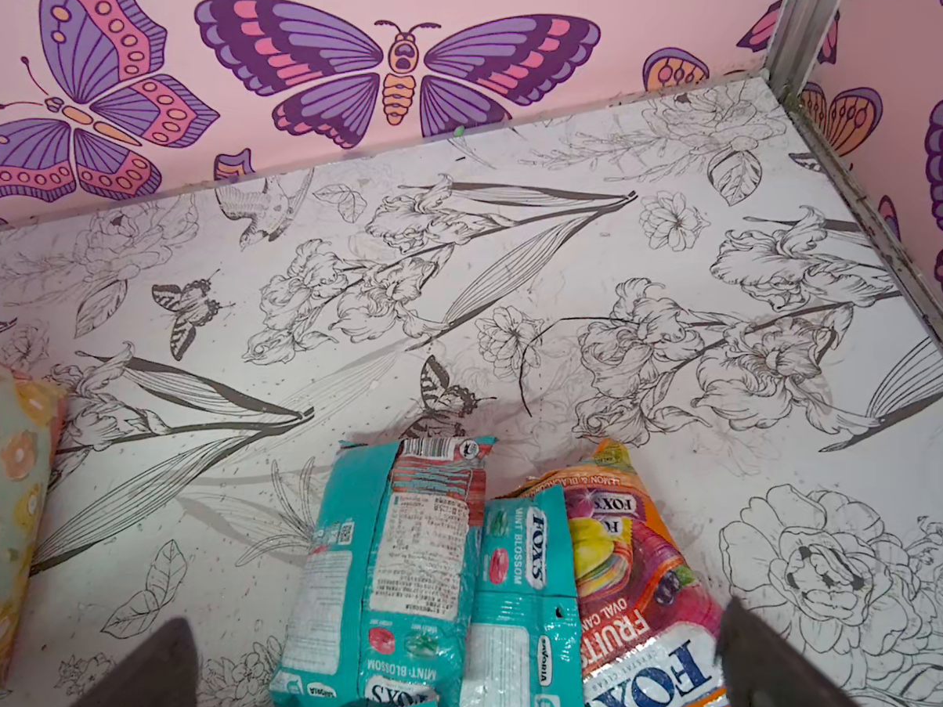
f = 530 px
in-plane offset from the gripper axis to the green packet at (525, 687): 3.8 cm to the right / 18.1 cm down
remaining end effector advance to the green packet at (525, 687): 10.6 cm
